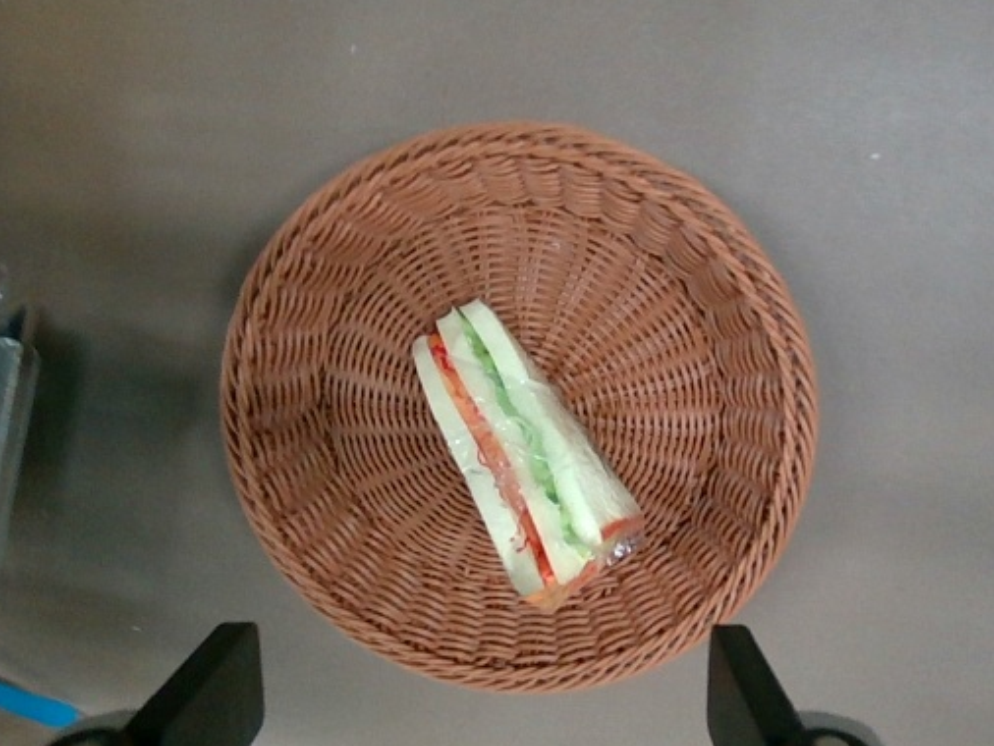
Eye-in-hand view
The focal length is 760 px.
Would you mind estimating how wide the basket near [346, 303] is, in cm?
29.0
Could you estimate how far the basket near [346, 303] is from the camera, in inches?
15.9
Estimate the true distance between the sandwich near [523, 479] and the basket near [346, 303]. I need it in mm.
151
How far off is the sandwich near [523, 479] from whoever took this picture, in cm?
32.7
